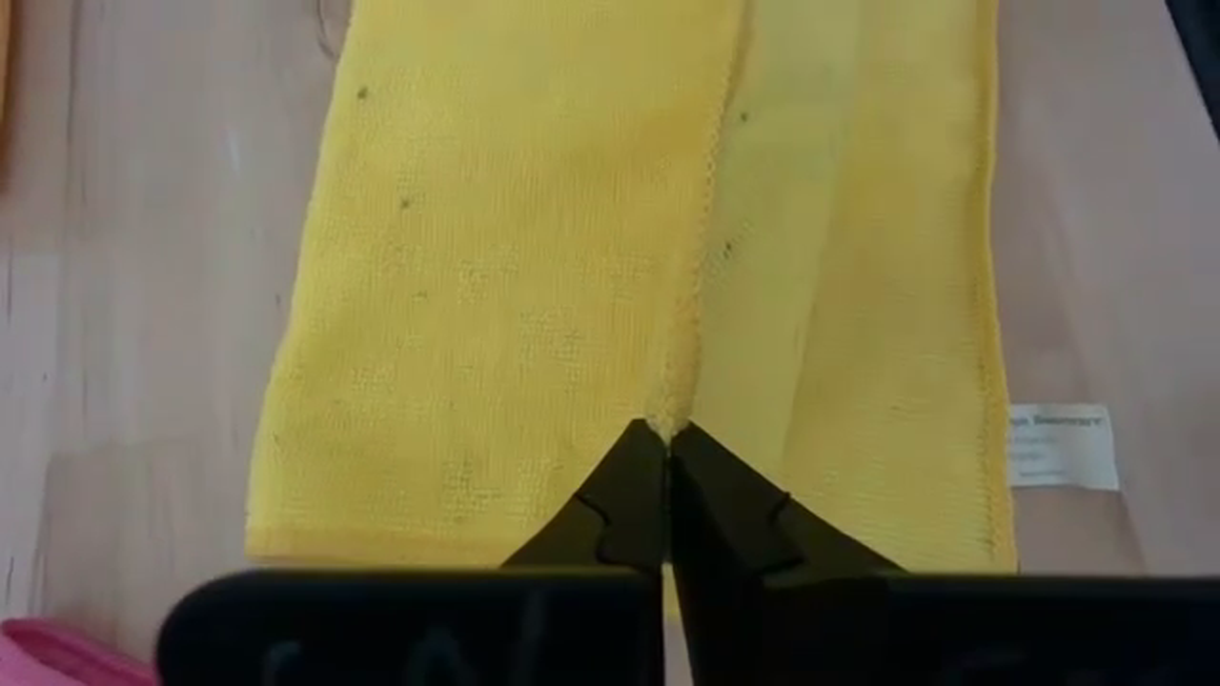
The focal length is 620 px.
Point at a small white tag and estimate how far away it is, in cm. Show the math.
Position in the image: (1060, 439)
Edge pixels: (1009, 447), (1112, 447)
Size in the image = 1112 - 1009 = 103 px
Physical size ~ 2.7 cm
Depth = focal length * physical size / size in the image = 620 * 2.7 / 103 = 16.3 cm
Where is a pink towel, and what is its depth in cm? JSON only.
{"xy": [52, 656], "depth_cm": 14.8}
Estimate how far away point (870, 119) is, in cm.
17.6
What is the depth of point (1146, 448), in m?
0.157
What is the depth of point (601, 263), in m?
0.158
